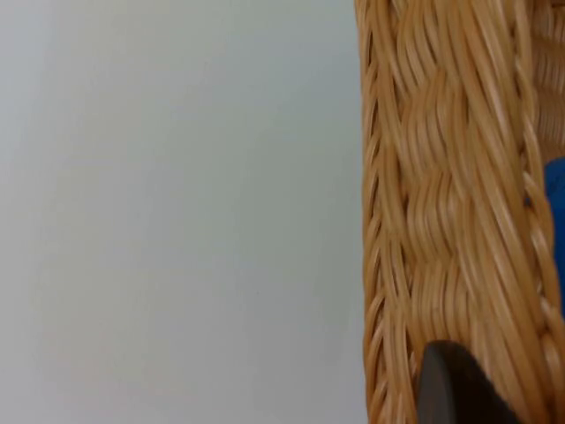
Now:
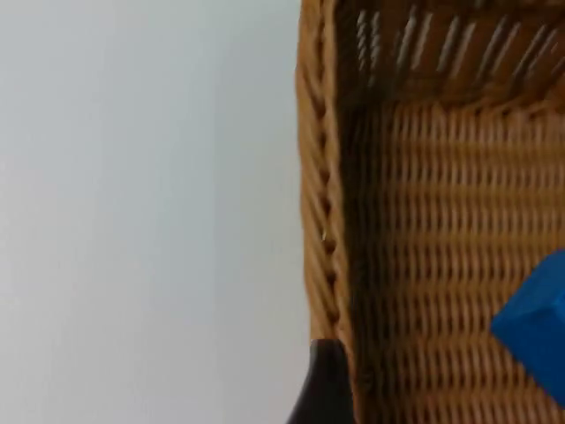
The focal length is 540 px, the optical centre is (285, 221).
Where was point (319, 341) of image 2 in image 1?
on the gripper
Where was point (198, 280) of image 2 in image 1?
out of view
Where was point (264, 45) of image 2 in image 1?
out of view
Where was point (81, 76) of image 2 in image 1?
out of view
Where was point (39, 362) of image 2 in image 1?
out of view
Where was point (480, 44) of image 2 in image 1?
out of view
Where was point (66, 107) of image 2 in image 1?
out of view
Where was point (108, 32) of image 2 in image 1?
out of view
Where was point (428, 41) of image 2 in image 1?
out of view
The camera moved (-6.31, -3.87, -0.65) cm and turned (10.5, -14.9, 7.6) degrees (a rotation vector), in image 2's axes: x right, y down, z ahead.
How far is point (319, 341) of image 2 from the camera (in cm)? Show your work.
Match in image 1: it moves with the camera, so can't triangulate
Depth by eye: about 11.5 cm
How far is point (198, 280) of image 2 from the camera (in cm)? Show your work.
Match in image 1: out of view, so can't triangulate
Depth by eye: about 26.1 cm
